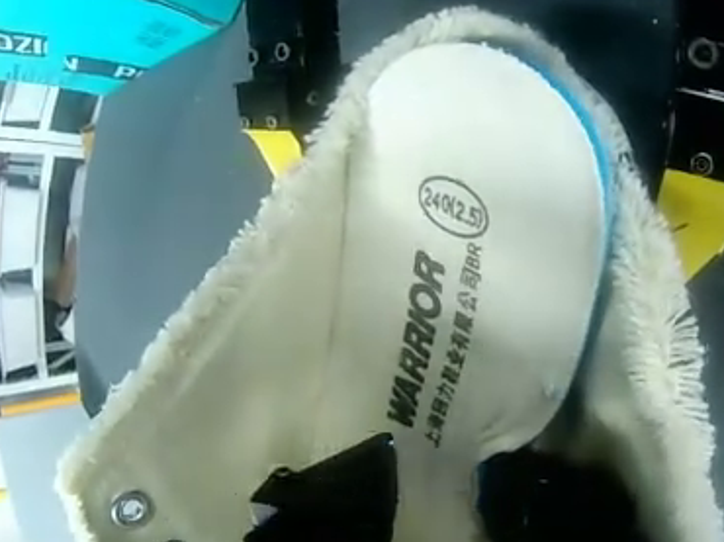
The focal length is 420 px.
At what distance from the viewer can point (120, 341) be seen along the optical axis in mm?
353

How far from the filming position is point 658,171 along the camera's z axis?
0.315 feet

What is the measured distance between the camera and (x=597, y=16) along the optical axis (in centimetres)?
10.8

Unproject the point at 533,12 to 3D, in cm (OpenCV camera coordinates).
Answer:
(6.0, -9.8, 12.3)

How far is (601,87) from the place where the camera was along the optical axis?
10.8 cm

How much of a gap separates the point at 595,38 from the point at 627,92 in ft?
0.082

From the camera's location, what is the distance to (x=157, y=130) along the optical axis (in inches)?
12.55

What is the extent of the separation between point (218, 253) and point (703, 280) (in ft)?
0.761

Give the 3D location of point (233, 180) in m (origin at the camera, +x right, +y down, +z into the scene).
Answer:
(-0.075, -0.051, 0.229)

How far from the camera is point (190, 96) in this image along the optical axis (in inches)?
11.12

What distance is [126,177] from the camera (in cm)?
36.3

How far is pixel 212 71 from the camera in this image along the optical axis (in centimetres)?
26.6

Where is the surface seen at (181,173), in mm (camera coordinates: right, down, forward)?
(-133, -70, 276)

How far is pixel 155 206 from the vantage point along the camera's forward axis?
0.991 ft

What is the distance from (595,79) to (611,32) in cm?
2.1
